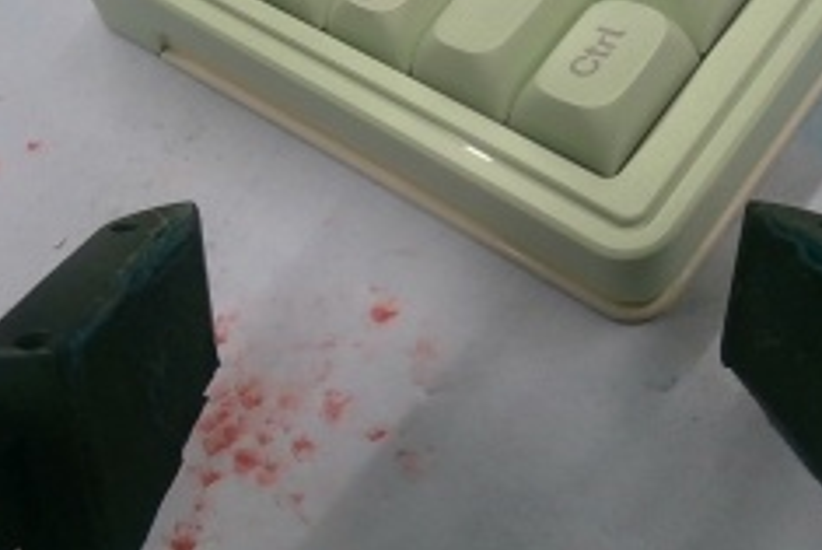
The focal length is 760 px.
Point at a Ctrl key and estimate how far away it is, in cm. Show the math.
Location: (613, 75)
Edge pixels: (556, 150), (657, 15)
Size in the image = sqrt((657 - 556)^2 + (150 - 15)^2) = 169 px
True size ≈ 2.2 cm
Depth = focal length * true size / size in the image = 760 * 2.2 / 169 = 9.9 cm
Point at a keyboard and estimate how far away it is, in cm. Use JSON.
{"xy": [557, 47], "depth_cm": 10.6}
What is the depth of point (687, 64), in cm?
10.5
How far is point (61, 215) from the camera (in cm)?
16.2
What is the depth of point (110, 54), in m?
0.18
